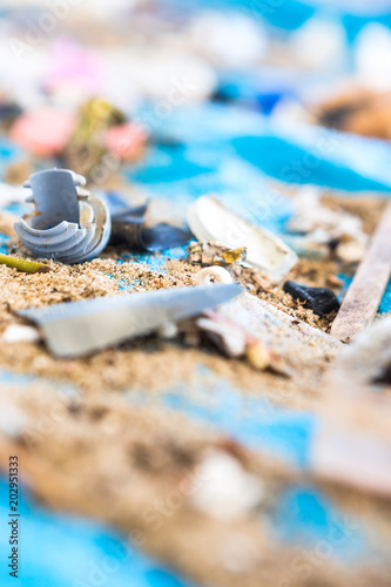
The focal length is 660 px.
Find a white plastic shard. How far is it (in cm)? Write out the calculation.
Pixel: (241, 235)
Endpoints: (189, 206), (291, 267)
Span in the image = sqrt((291 - 189)^2 + (267 - 206)^2) = 119 px
Real span ≈ 3.2 cm
Distance from the camera = focal length * real span / span in the image = 660 * 3.2 / 119 = 17.7 cm
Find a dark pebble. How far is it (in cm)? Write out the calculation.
Pixel: (314, 297)
Endpoints: (284, 285), (338, 308)
Span in the image = sqrt((338 - 284)^2 + (308 - 285)^2) = 59 px
Real span ≈ 1.4 cm
Distance from the camera = focal length * real span / span in the image = 660 * 1.4 / 59 = 15.7 cm
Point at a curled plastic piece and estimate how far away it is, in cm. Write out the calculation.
Pixel: (63, 218)
Endpoints: (35, 173), (89, 258)
Span in the image = sqrt((89 - 35)^2 + (258 - 173)^2) = 101 px
Real span ≈ 2.5 cm
Distance from the camera = focal length * real span / span in the image = 660 * 2.5 / 101 = 16.3 cm
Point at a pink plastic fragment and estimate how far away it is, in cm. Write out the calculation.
Pixel: (44, 130)
Endpoints: (11, 137), (75, 123)
Span in the image = sqrt((75 - 11)^2 + (137 - 123)^2) = 66 px
Real span ≈ 2.5 cm
Distance from the camera = focal length * real span / span in the image = 660 * 2.5 / 66 = 25.0 cm
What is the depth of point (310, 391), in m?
0.123
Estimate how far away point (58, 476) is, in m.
0.108
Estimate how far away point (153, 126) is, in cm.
25.8
